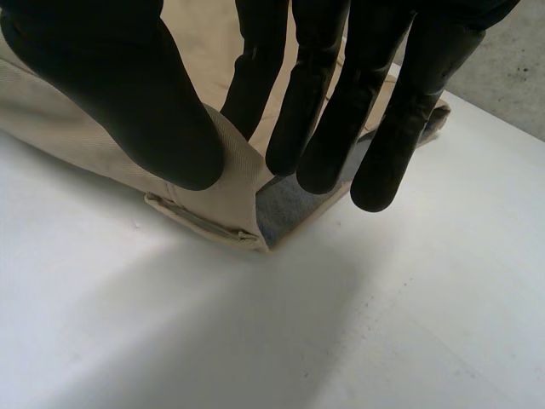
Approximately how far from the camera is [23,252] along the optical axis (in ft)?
0.424

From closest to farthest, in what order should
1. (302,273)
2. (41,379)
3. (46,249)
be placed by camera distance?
(41,379) → (46,249) → (302,273)

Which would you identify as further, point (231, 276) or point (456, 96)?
point (456, 96)

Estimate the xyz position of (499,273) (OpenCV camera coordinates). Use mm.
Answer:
(150, 46, 216)

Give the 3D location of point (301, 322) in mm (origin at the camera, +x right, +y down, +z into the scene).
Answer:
(13, 51, 143)

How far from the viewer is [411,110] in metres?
0.112

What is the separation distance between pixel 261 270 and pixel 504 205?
10.08 inches

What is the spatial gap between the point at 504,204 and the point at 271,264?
25.3cm

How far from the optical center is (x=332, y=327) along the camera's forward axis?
0.145 meters

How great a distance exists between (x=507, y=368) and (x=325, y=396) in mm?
100

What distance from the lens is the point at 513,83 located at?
540 millimetres

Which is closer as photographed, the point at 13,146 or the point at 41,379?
the point at 41,379

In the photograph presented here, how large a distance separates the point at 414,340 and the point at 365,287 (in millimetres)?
32

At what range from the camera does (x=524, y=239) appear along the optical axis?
262mm

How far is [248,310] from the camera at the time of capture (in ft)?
0.455

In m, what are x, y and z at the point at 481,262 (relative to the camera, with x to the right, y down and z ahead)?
(0.139, 0.040, 0.217)

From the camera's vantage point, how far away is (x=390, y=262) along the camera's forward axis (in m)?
0.189

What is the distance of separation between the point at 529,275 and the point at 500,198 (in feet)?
0.329

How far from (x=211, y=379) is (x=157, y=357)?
2.0 centimetres

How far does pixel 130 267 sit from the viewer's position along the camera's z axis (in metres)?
0.137

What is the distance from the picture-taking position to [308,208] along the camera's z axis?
19.9 centimetres

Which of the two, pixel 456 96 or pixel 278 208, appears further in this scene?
pixel 456 96

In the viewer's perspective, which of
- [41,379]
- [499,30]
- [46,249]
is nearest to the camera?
[41,379]
